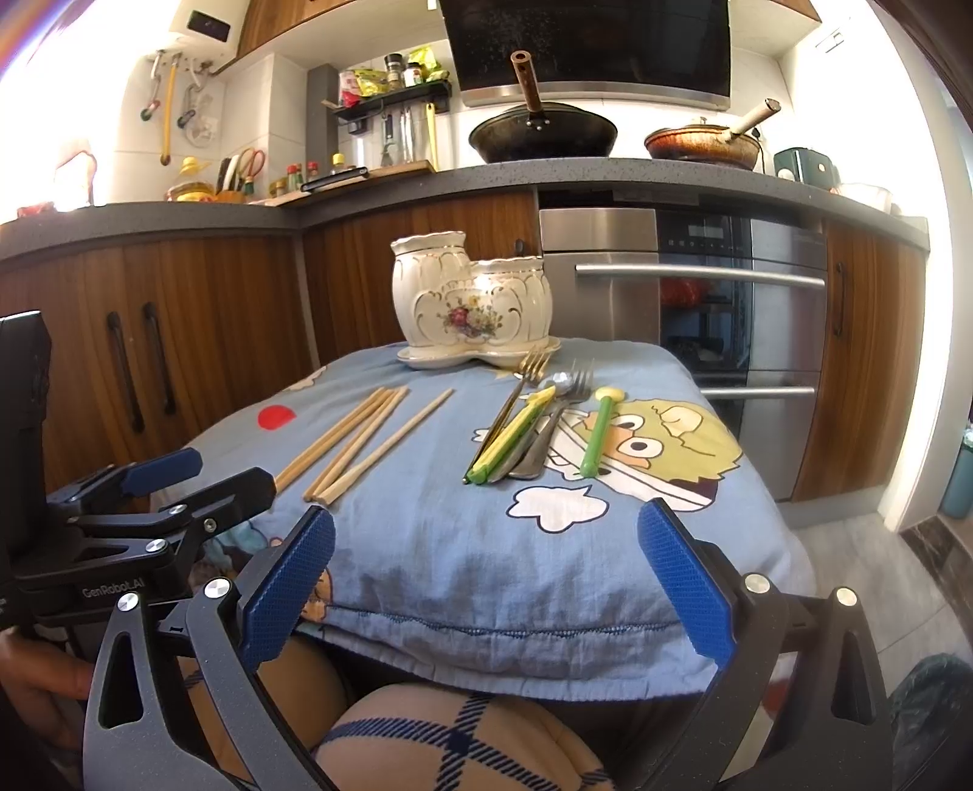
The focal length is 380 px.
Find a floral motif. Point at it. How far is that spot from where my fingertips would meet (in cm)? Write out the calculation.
Where the fingertips would meet: pixel (490, 505), depth ~ 12.9 cm
Floral motif: pixel (474, 319), depth ~ 38.2 cm
Forward = object depth - fingertip depth = 38.2 - 12.9 = 25.3 cm
Right of the fingertips ~ -1.4 cm
Down from the fingertips ~ -12.2 cm
Straight-line distance = sqrt(forward**2 + right**2 + down**2) = sqrt(25.3**2 + (-1.4)**2 + (-12.2)**2) = 28.1 cm
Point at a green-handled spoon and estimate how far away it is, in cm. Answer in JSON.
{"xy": [609, 397], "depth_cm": 28.4}
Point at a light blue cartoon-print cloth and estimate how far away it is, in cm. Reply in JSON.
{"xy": [528, 589], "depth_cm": 13.3}
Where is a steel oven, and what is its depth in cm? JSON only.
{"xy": [728, 292], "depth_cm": 54.8}
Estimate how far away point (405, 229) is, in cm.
61.3
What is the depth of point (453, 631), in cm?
13.5
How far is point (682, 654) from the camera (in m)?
0.108
